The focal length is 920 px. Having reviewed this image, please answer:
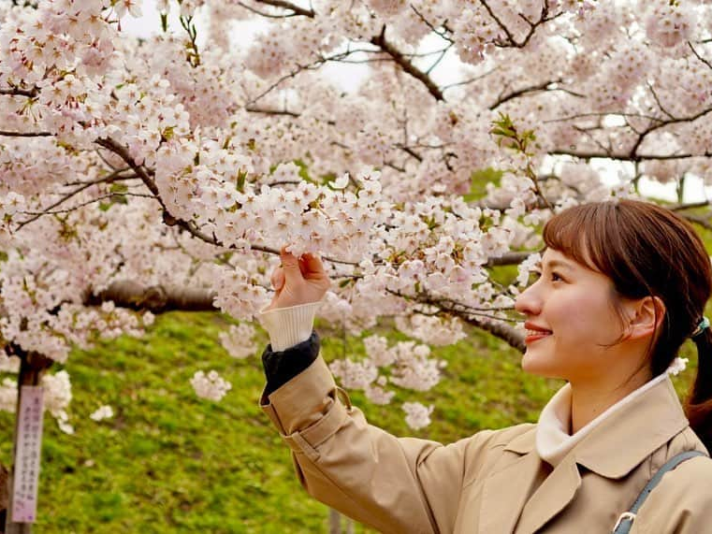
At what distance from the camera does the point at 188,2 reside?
2.72 meters

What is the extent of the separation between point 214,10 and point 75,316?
7.44 feet

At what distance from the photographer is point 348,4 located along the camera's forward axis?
174 inches

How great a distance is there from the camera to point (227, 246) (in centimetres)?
228

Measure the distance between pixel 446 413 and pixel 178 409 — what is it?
251 cm

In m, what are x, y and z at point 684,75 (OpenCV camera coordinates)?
(1.54, -0.90, 4.34)

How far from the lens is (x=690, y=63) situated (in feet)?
14.4

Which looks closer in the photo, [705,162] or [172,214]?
[172,214]

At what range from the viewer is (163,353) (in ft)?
27.5

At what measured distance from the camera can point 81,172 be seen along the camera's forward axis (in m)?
3.72

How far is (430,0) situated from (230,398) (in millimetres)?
4750

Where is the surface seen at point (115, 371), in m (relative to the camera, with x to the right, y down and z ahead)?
(-2.08, 0.91, 7.95)

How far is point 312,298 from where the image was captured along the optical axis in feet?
5.94

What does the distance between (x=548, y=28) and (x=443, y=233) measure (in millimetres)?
2363

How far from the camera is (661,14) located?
3954 millimetres

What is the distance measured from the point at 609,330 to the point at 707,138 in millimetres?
3356

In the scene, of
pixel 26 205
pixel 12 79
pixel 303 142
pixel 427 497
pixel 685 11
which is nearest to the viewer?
pixel 427 497

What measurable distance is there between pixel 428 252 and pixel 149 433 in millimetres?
5271

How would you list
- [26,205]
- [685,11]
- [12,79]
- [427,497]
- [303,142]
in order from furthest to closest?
1. [303,142]
2. [685,11]
3. [26,205]
4. [12,79]
5. [427,497]

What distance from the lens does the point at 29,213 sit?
2637 mm

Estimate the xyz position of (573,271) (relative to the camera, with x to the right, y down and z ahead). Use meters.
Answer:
(0.39, 0.01, 1.64)

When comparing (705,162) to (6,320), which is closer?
(6,320)

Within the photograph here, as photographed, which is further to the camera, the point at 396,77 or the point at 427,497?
the point at 396,77
